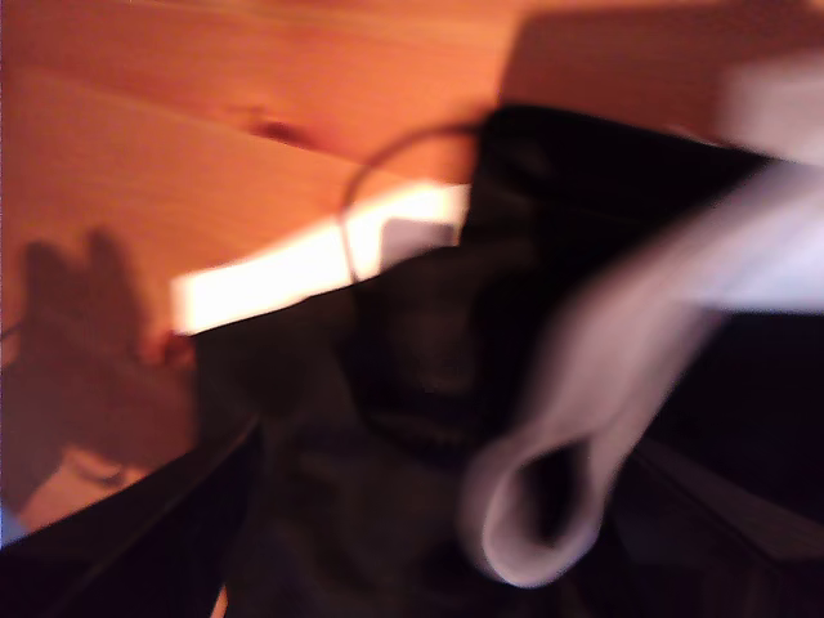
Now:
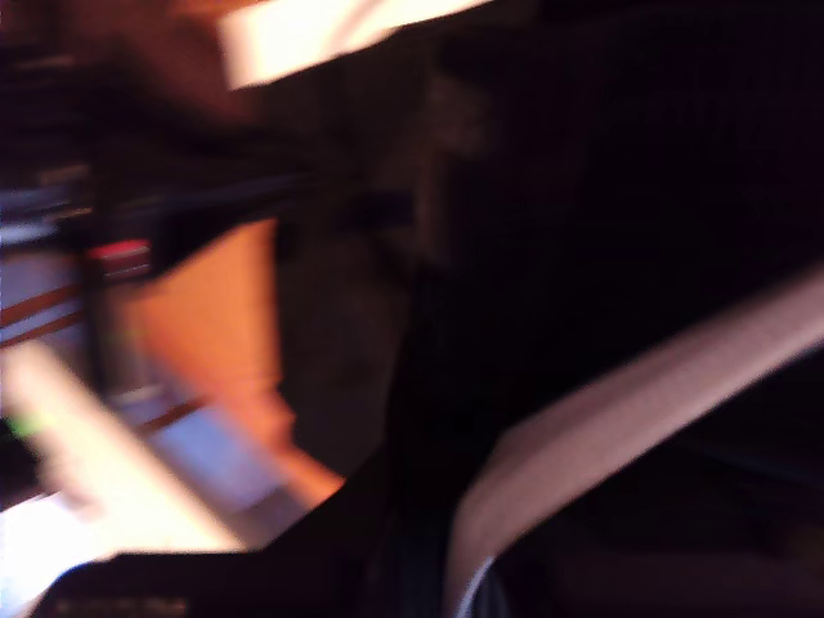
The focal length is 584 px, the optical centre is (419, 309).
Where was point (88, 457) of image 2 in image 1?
out of view
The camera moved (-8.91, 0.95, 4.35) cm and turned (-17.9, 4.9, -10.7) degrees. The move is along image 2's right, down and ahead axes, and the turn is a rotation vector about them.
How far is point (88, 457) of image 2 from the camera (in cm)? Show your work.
Same point in image 1: out of view, so can't triangulate
Depth by eye ≈ 42.6 cm
